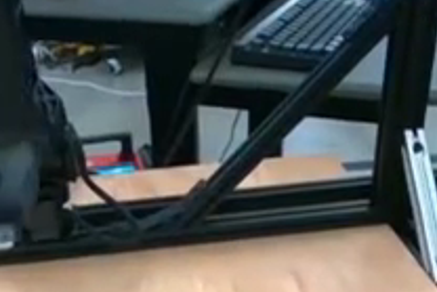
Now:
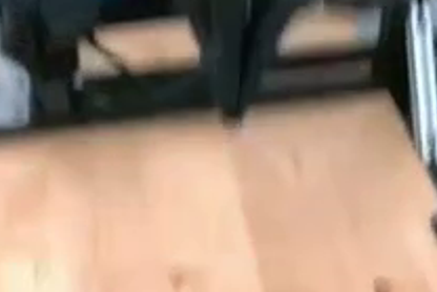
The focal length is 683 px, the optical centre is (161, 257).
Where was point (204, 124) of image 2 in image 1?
[200, 250]
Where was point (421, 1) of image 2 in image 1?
[415, 132]
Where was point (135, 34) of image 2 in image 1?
[126, 176]
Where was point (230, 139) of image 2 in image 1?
[228, 263]
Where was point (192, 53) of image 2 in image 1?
[184, 190]
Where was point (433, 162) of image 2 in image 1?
out of view
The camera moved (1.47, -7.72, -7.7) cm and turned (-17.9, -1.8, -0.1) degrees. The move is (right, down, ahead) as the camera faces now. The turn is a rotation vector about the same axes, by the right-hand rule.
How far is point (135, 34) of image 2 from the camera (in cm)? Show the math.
In image 1: (126, 176)
Lens distortion: small
Corrected for the turn = (126, 176) rotated by (17.9, 1.8, 0.1) degrees = (146, -56)
Shift in y = -56 - 34 = -90 px
Pixels from centre = -56 - 257 = -313 px
Depth = (focal length * move down - pixels from centre * move ahead) / shift = (683 * (-7.72) - (-313) * (-7.7)) / (-90) = (-5272.76 - 2410.1) / (-90) = -7682.86 / (-90) = 85.4 cm
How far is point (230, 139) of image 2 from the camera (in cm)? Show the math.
In image 1: (228, 263)
Lens distortion: small
Corrected for the turn = (228, 263) rotated by (17.9, 1.8, 0.1) degrees = (254, 43)
Shift in y = 43 - 139 = -96 px
Pixels from centre = 43 - 257 = -214 px
Depth = (focal length * move down - pixels from centre * move ahead) / shift = (683 * (-7.72) - (-214) * (-7.7)) / (-96) = (-5272.76 - 1647.8) / (-96) = -6920.56 / (-96) = 72.1 cm
